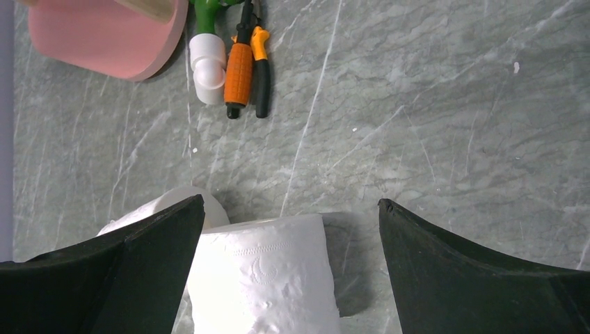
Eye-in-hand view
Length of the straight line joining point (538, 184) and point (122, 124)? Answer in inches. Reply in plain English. My estimate is 19.5 inches.
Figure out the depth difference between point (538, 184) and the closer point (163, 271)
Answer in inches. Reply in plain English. Depth difference is 4.2 inches.
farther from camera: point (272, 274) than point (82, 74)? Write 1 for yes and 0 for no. 0
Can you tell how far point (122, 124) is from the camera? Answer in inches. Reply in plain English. Looks like 17.4 inches.
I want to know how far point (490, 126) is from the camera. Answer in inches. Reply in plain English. It's roughly 9.0 inches from the lens.
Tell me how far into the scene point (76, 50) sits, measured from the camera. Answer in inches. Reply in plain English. It's 18.0 inches away.
